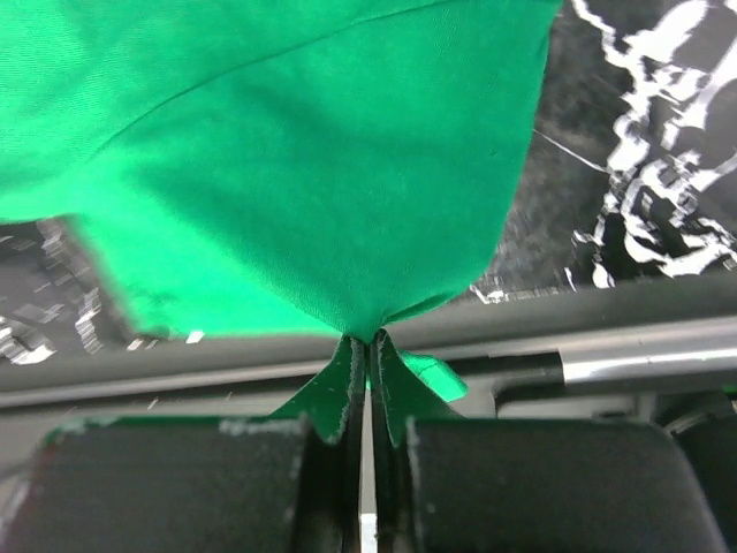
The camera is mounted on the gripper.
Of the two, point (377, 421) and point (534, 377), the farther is point (534, 377).
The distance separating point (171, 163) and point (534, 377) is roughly 18.1 cm.
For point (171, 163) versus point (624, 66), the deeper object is point (171, 163).
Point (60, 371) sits 26.2 cm from the camera.
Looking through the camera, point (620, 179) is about 15.6 cm away.
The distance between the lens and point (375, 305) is 15.3 cm.
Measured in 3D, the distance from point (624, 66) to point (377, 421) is 13.1 cm.
